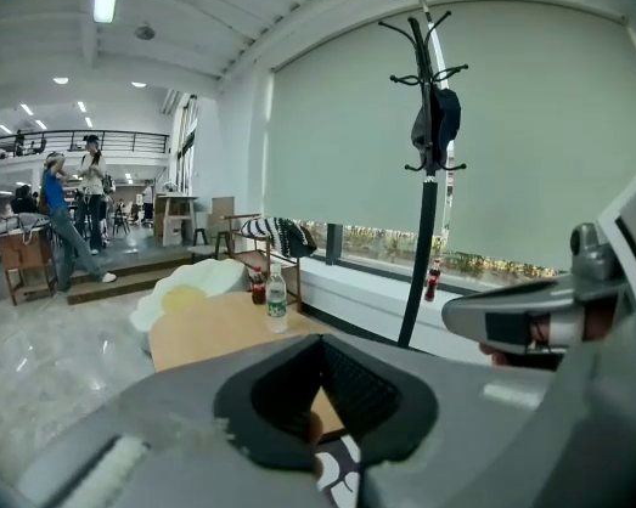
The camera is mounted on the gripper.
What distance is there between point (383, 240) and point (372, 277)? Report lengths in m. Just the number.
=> 0.295
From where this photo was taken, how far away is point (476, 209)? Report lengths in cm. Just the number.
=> 80.9
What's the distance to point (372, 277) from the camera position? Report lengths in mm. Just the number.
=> 1306
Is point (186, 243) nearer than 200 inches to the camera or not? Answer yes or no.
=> Yes.
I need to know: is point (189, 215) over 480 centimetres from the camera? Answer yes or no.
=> No.
